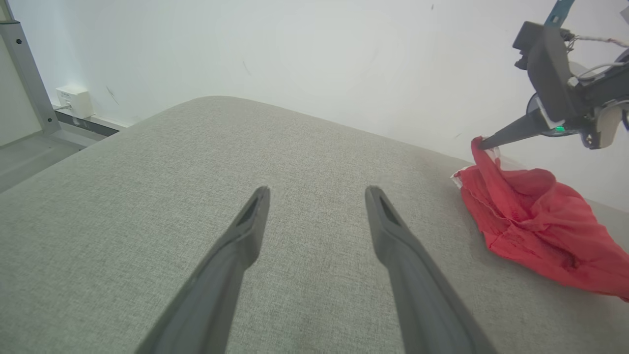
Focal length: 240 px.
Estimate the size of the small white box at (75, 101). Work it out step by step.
Real size ≈ 11.4 cm
Edge pixels: (70, 85), (80, 118)
Apparent size = √((80 - 70)² + (118 - 85)²) = 34 px
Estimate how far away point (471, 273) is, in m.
0.22
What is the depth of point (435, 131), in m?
0.61
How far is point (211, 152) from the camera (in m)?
0.30
